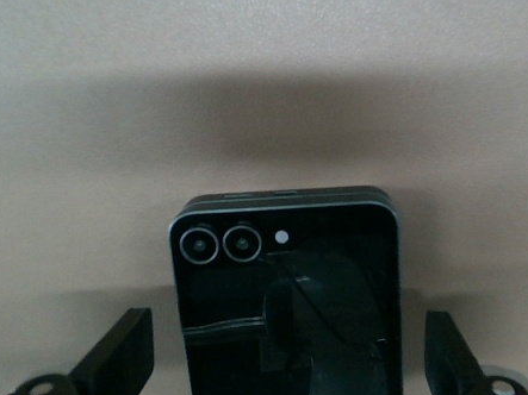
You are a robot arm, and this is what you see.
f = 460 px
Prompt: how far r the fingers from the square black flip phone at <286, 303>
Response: The gap from the gripper tips to the square black flip phone at <286, 303> is around 25 mm.

